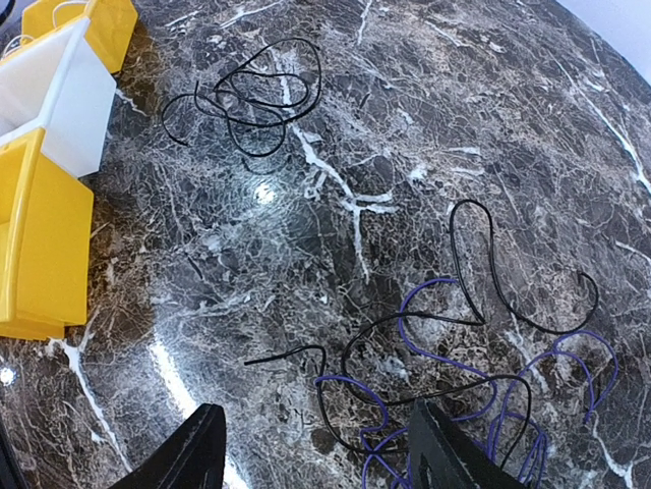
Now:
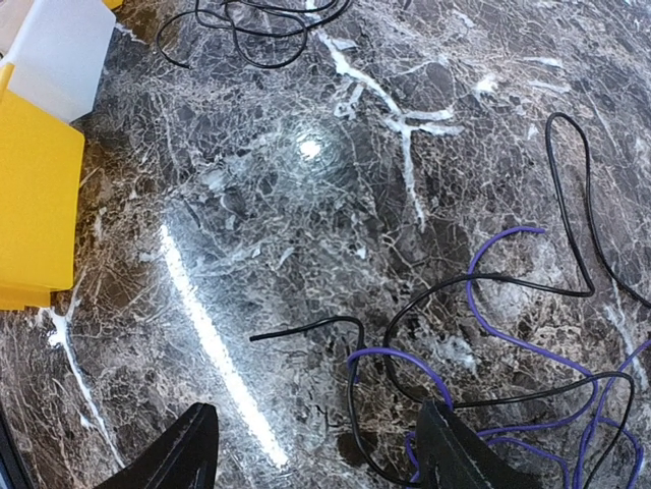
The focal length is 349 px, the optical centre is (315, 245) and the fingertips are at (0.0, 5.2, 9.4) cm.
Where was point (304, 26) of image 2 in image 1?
[282, 120]
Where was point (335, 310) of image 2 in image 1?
[305, 339]
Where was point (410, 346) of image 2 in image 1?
[360, 364]
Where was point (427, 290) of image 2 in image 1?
[371, 324]
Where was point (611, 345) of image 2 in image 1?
[513, 360]
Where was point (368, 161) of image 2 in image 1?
[329, 233]
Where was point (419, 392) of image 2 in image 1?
[368, 396]
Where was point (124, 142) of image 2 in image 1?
[132, 203]
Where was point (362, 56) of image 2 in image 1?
[326, 149]
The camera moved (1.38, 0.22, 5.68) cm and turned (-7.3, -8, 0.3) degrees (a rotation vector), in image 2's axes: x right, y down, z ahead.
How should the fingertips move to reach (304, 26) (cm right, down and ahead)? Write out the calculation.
In image 1: (282, 120)
Lens distortion: too large to triangulate
Depth by eye ~ 16.3 cm
Right of the camera ~ -0.6 cm
Down from the camera ~ -11.8 cm
Offset = (right, down, depth) - fingertips = (-0.6, -11.8, 16.3) - (0.0, 5.2, 9.4) = (-0.6, -17.0, 6.9) cm
If I closed now, would that point be between the fingertips? no
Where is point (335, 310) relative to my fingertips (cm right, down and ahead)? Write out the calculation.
In image 1: (305, 339)
Lens distortion: small
With the camera's turn undone = (305, 339) rotated by (7.3, 8, -0.3) degrees = (354, 293)
Disparity in x = 354 - 335 = 19 px
Pixels from centre = 354 - 315 = 39 px
Depth = (focal length * move right - pixels from centre * move ahead) / disparity = (349 * 1.38 - 39 * 5.68) / 19 = (481.62 - 221.52) / 19 = 260.1 / 19 = 13.7 cm
Right of the camera = (x - centre x) * depth / focal length = (335 - 315) * 13.7 / 349 = 0.8 cm
Down from the camera = (y - centre y) * depth / focal length = (310 - 245) * 13.7 / 349 = 2.6 cm
Offset = (right, down, depth) - fingertips = (0.8, 2.6, 13.7) - (0.0, 5.2, 9.4) = (0.8, -2.6, 4.3) cm
If I closed now, would that point be between the fingertips? no
